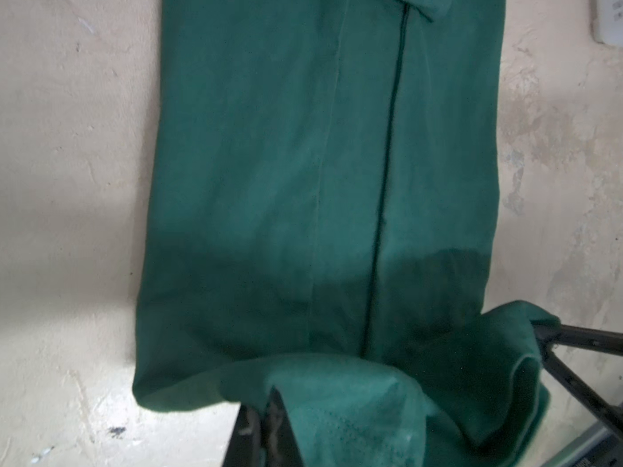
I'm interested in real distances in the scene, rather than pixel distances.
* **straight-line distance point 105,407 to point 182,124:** 0.15 m
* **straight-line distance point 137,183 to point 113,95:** 0.04 m
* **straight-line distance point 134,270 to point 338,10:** 0.20 m
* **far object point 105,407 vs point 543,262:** Point 543,262
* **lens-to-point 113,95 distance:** 0.14 m
